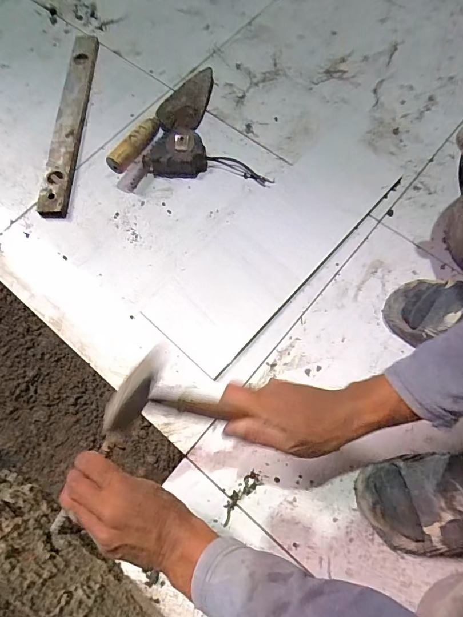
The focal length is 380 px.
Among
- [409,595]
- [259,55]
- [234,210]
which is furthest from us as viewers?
[259,55]

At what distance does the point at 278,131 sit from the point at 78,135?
403 millimetres

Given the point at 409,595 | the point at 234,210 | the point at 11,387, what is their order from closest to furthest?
the point at 409,595 → the point at 11,387 → the point at 234,210

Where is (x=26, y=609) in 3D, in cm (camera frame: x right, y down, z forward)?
(-18.3, 26.8, 33.9)

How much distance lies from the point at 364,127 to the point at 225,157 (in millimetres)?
279

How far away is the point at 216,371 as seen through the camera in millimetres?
585

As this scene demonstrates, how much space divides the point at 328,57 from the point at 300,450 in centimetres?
82.9

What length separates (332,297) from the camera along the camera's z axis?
62.3 centimetres

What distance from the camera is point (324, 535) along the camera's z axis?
0.51 meters

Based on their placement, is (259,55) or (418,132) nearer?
(418,132)

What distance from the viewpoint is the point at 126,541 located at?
0.37 metres

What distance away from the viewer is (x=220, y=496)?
52.4 cm

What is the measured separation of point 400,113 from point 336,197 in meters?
0.25

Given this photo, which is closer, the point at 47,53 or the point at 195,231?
the point at 195,231

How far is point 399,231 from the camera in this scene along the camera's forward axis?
0.66m

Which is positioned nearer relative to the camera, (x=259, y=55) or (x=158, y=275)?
(x=158, y=275)

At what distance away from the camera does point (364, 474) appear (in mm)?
512

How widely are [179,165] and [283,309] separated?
1.106 feet

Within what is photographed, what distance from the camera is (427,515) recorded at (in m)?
0.47

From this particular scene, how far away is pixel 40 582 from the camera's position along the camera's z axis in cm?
38.1

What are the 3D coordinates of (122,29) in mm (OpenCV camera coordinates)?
(-251, -642, 876)

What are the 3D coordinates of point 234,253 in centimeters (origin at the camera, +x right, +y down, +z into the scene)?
(0.5, -9.4, 65.3)

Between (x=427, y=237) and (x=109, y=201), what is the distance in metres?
0.57
